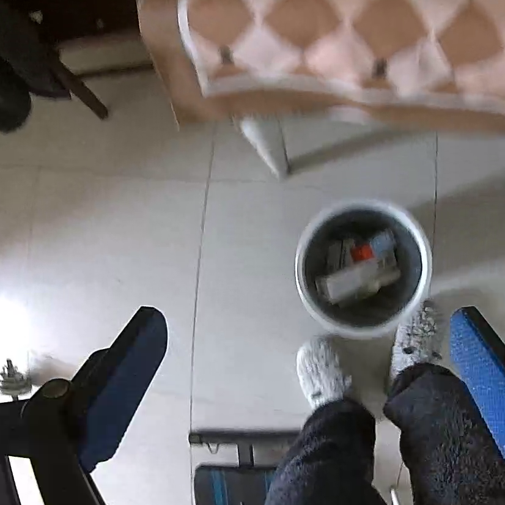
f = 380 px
Input: If the gripper fingers can only open to 500 mm, is the white round trash bin seen at x=414, y=294 narrow enough to fit between them? Return a boolean.
Output: True
Input: Which lateral direction should the white round trash bin seen at x=414, y=294 be displaced in so that it is horizontally centred in the frame, the camera remaining stationary?
Output: Left
